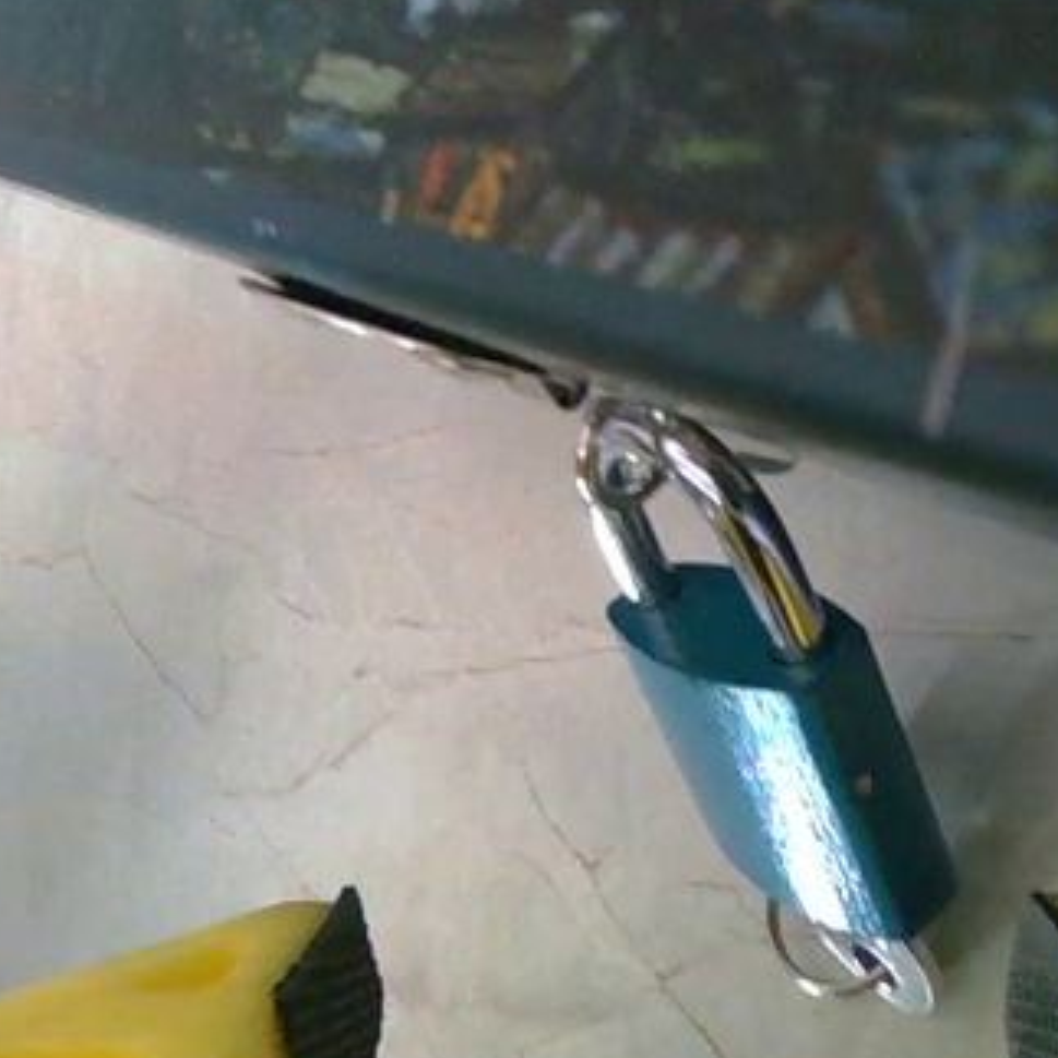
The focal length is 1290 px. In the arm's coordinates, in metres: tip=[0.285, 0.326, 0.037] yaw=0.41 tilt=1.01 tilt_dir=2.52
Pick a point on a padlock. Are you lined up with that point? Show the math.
Padlock: at (758, 676)
Spot straight below the gripper: (874, 964)
Error right in the image ≈ 0.010 m (measured parallel to the ground, though from here the point appears left of the landing spot)
Error up in the image ≈ 0.018 m
Image right, in the arm's axes = (cos(yaw), sin(yaw)) = (cos(0.41), sin(0.41)) = (0.917, 0.399)
Image up, in the arm's axes = (-sin(yaw), cos(yaw)) = (-0.399, 0.917)
Move = error right * image right + error up * image up = 0.010 * (0.917, 0.399) + 0.018 * (-0.399, 0.917) = (0.002, 0.020) m
Target = tip + move = (0.285, 0.326) + (0.002, 0.020) = (0.287, 0.346) m
Distance to move = sqrt(0.002^2 + 0.020^2) = 0.02010 m
Lined up (within 0.02 m)? 0.02010 >= 0.02, so no
